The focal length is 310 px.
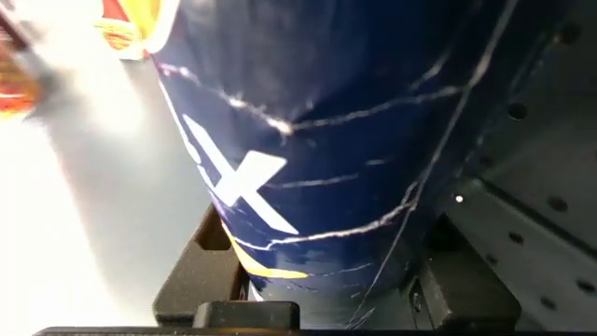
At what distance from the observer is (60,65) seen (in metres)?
0.33

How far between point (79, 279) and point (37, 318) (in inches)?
1.17

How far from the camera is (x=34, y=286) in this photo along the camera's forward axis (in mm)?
201

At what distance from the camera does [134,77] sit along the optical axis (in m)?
0.30

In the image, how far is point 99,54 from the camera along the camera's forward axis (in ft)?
1.10

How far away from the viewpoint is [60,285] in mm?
198

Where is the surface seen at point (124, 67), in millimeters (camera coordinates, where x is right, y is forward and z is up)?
(-179, 315, 103)

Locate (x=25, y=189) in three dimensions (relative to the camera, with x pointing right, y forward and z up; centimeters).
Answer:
(-22.1, 24.6, -1.9)

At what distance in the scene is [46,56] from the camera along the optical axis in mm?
345

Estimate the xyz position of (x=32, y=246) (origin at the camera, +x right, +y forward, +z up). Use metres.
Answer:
(-0.189, 0.217, -0.057)

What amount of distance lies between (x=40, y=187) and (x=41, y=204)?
18 millimetres

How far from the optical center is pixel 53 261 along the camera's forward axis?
208mm

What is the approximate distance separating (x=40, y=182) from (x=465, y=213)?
1.013 ft

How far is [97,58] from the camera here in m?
0.33

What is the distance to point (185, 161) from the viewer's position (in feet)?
0.80

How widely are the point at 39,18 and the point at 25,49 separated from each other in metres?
0.07
